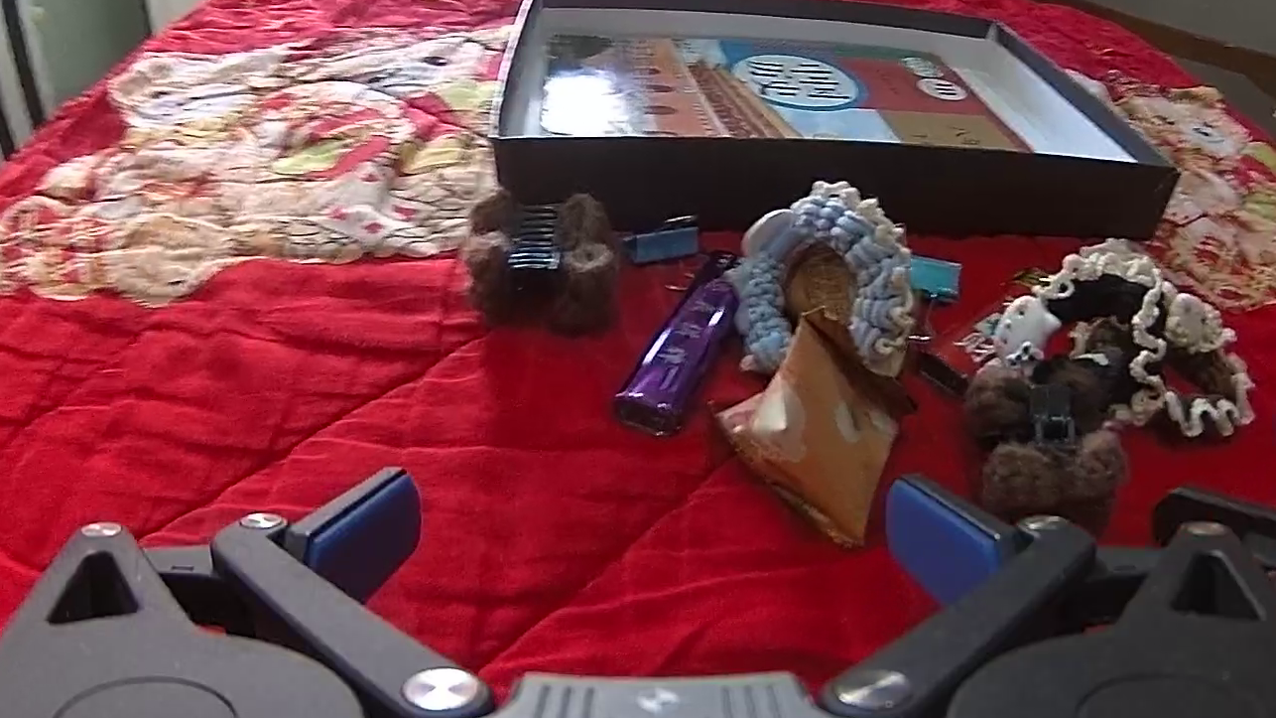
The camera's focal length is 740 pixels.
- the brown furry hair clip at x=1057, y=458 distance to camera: 6.8 inches
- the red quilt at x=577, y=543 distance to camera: 7.1 inches
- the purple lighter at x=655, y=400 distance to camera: 8.3 inches
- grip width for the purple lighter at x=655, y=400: 0.8 inches
